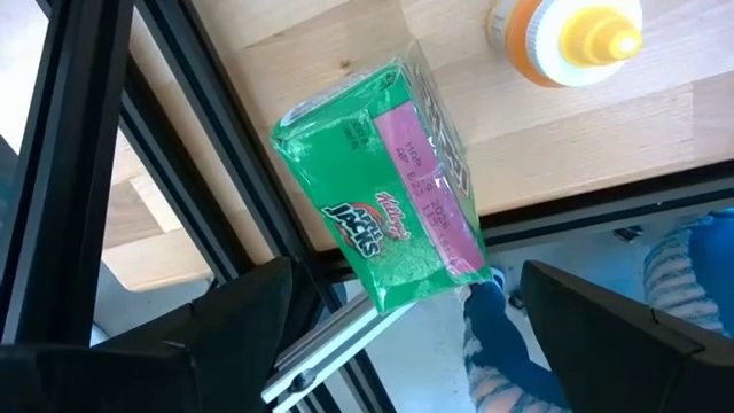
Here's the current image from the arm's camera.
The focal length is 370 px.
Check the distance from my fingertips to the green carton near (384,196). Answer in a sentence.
The distance separating the green carton near (384,196) from the fingertips is 2.5 cm.
